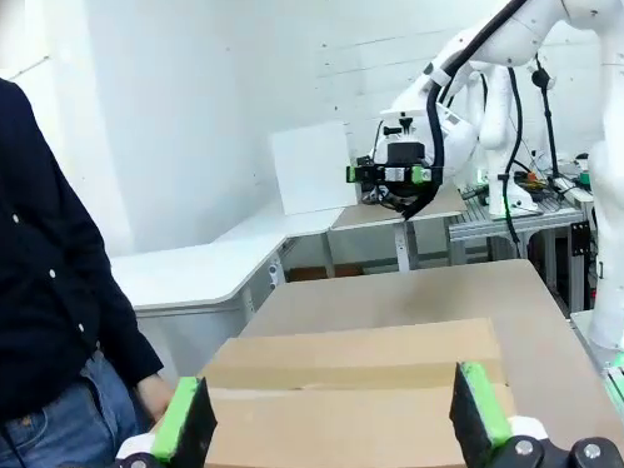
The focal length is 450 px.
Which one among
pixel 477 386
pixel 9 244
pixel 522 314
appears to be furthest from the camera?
pixel 522 314

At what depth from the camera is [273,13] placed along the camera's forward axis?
3.064 metres

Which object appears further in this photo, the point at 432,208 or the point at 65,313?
the point at 432,208

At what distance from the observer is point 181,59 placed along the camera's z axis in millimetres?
2414

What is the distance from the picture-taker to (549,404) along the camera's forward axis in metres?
0.473

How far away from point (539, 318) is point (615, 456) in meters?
0.680

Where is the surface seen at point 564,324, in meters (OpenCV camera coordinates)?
(0.404, 0.142, 0.638)

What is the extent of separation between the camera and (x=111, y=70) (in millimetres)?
1797

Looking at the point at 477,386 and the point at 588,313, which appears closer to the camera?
the point at 477,386

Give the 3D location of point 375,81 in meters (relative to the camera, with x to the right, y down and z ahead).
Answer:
(0.460, -1.085, 3.109)

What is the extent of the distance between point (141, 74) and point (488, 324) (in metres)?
2.045

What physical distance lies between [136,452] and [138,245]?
1.932 m

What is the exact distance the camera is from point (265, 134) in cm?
333.8

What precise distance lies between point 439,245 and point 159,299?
244.8 centimetres

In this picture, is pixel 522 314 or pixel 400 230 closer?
pixel 522 314

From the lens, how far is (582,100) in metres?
2.799

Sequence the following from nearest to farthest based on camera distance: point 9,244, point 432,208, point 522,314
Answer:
point 9,244
point 522,314
point 432,208

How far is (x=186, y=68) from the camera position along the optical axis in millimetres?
2480

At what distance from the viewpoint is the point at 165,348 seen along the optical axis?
6.315 feet

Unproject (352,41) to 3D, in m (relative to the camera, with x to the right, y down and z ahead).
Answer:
(0.294, -1.374, 3.055)

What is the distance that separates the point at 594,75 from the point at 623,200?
2.773 metres

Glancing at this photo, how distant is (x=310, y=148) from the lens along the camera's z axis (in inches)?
88.64

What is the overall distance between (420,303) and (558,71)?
2799 millimetres
